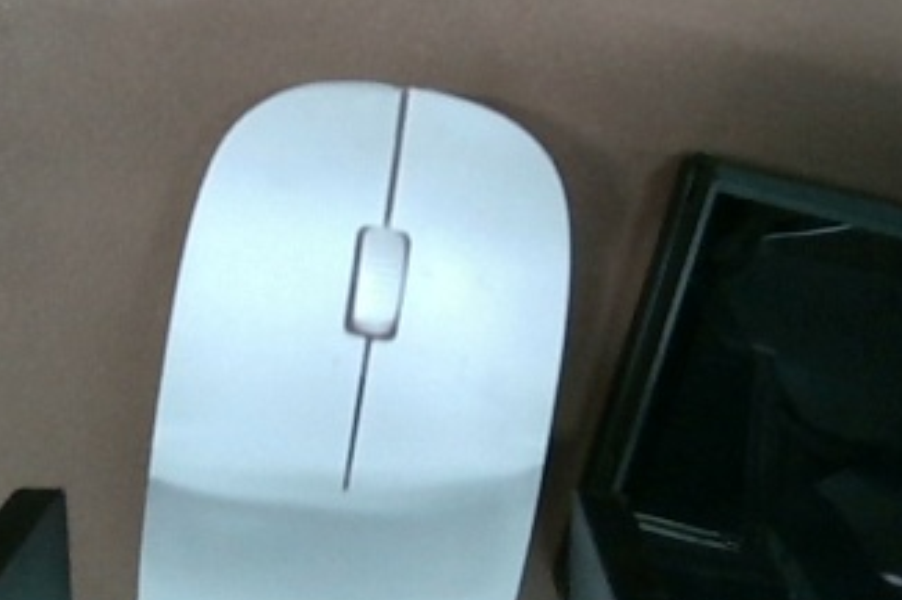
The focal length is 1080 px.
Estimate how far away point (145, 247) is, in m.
0.170
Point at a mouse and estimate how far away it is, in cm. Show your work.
Position in the image: (366, 327)
Edge pixels: (158, 390), (546, 449)
Apparent size = sqrt((546 - 158)^2 + (449 - 390)^2) = 392 px
Physical size ≈ 5.5 cm
Depth = focal length * physical size / apparent size = 1080 * 5.5 / 392 = 15.2 cm
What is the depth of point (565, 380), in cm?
17.4
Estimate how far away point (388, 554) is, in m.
0.153
